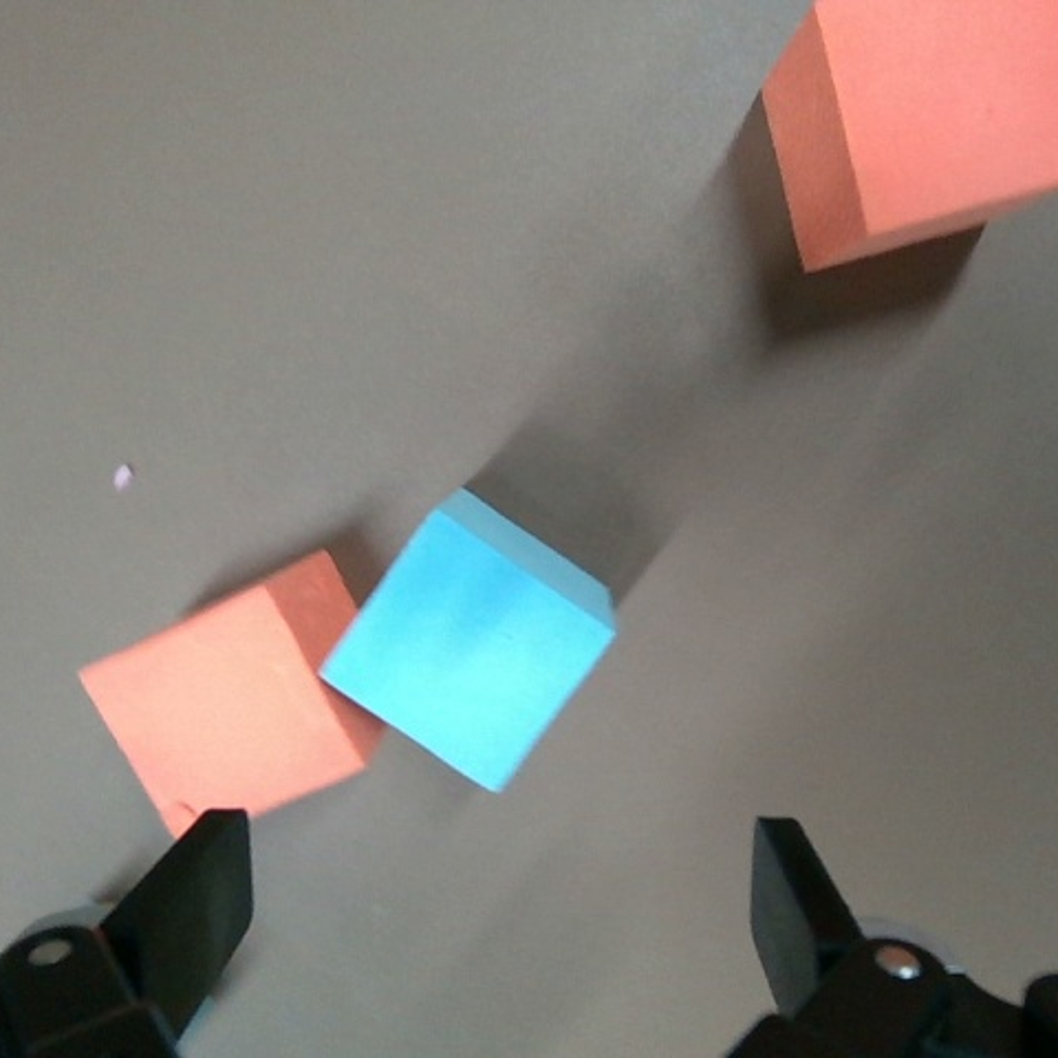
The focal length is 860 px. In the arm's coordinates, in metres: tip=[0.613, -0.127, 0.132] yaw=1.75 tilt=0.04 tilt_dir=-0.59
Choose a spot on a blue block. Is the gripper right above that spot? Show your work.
Blue block: at (468, 642)
Spot straight below the gripper: (527, 725)
Error right in the picture ~ -0.016 m
Error up in the picture ~ 0.024 m
Picture right, in the arm's axes = (cos(yaw), sin(yaw)) = (cos(1.75), sin(1.75)) = (-0.178, 0.984)
Picture up, in the arm's axes = (-sin(yaw), cos(yaw)) = (-0.984, -0.178)
Move = error right * picture right + error up * picture up = -0.016 * (-0.178, 0.984) + 0.024 * (-0.984, -0.178) = (-0.021, -0.020) m
New position = tip + move = (0.613, -0.127) + (-0.021, -0.020) = (0.592, -0.147) m
Length of the move = sqrt((-0.021)**2 + (-0.020)**2) = 0.029 m
Lined up (within 0.02 m)? 0.029 >= 0.02, so no
